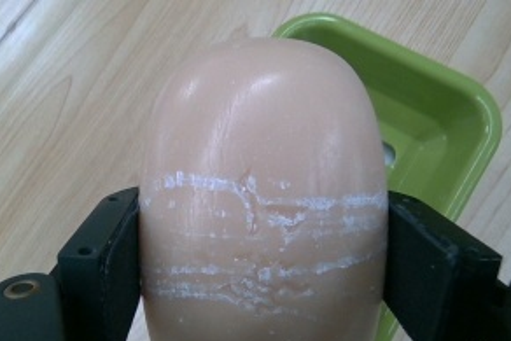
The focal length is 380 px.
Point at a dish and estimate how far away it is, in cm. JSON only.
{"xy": [445, 114], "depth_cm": 14.8}
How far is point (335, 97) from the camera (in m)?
0.078
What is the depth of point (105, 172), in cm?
18.2
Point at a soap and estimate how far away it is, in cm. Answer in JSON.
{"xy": [263, 217], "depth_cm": 7.1}
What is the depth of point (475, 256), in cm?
6.5
